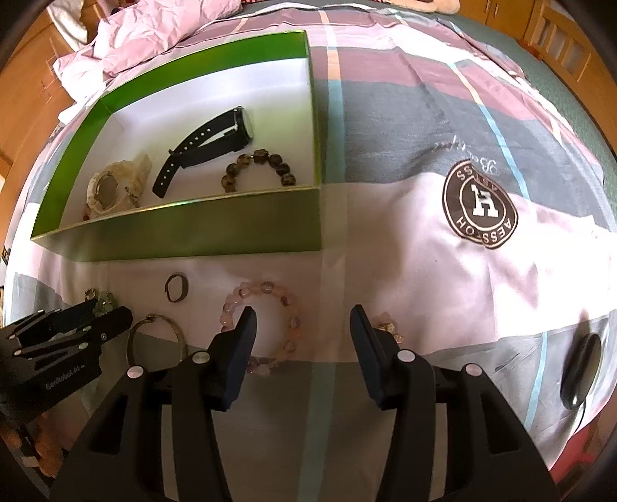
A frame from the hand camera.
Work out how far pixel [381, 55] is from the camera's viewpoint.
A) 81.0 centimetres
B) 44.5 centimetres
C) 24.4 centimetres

C

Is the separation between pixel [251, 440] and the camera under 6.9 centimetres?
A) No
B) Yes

A

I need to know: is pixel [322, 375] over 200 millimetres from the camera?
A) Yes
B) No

B

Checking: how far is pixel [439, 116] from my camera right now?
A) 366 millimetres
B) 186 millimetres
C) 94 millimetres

B

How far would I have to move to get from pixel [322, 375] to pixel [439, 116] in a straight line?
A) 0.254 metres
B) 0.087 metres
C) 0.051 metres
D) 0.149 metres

A

